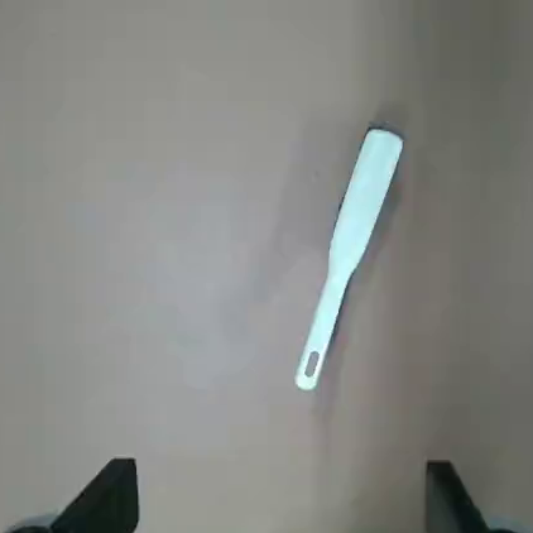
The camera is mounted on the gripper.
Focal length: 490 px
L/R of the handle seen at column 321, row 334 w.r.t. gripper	right
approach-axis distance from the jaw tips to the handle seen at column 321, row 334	36cm
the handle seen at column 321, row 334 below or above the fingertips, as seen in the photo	above
